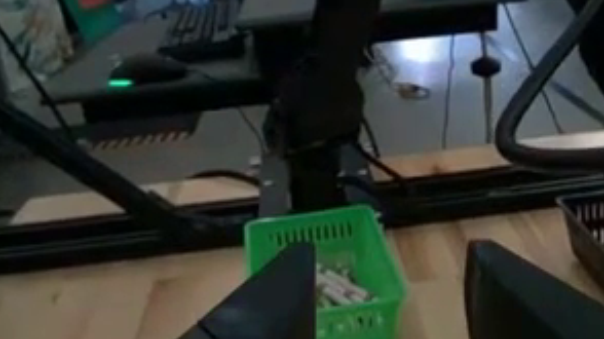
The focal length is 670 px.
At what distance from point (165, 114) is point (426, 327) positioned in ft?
2.145

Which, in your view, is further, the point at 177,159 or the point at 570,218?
the point at 177,159

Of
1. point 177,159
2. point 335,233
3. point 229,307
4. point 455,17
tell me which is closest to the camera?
point 229,307

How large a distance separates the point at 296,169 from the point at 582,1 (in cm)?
41.0

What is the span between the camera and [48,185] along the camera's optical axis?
3.073m

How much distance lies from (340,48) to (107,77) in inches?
25.74

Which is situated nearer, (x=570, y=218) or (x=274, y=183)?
(x=570, y=218)

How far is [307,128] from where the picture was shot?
2.013ft

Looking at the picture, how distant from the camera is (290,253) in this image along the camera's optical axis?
0.099 m

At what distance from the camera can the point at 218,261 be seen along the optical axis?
2.129ft

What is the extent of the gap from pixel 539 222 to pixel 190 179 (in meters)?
0.419

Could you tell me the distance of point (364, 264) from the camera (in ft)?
1.914

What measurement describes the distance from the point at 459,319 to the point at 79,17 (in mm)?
5540

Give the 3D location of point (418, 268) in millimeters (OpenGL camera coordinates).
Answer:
(105, -89, -599)

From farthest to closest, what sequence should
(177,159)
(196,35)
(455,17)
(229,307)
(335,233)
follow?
1. (177,159)
2. (196,35)
3. (455,17)
4. (335,233)
5. (229,307)

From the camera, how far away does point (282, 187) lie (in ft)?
2.265

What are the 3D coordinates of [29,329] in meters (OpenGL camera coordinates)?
(-0.232, -0.137, -0.581)

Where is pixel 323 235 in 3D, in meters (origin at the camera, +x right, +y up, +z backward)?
(0.020, -0.059, -0.600)

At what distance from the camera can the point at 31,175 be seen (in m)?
3.230

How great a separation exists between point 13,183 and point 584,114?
276.1 cm

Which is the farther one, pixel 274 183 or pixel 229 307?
pixel 274 183

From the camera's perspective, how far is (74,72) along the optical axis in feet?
3.795

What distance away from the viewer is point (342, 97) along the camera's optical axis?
1.939 ft
